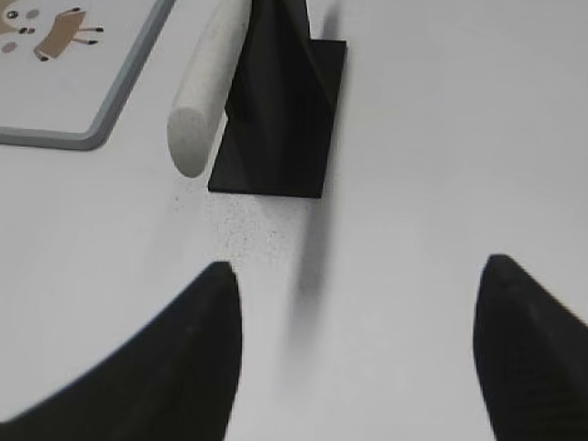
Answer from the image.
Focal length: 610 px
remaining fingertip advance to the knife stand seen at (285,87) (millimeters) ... 300
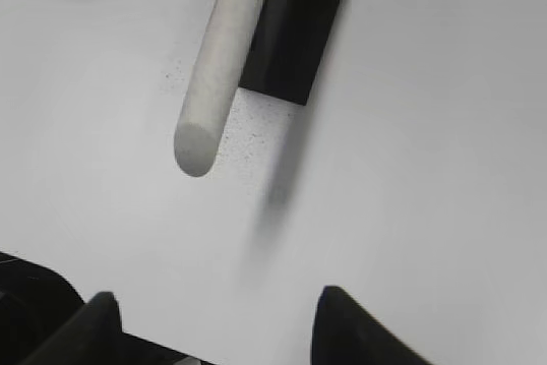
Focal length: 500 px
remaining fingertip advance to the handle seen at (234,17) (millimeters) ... 113
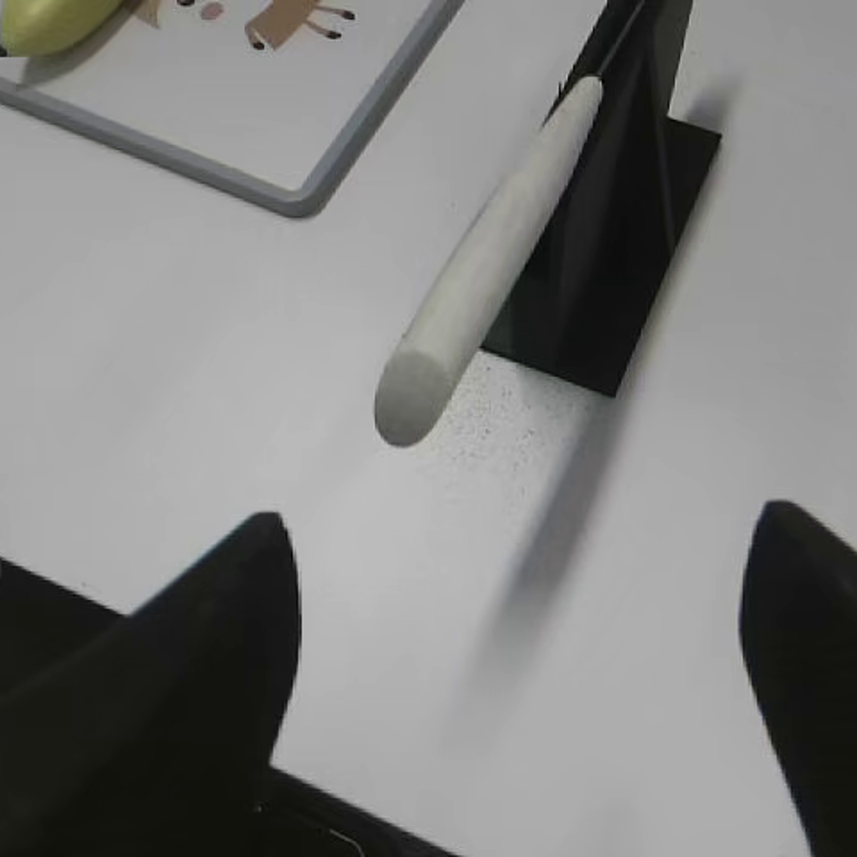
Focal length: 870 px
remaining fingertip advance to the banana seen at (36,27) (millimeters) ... 364
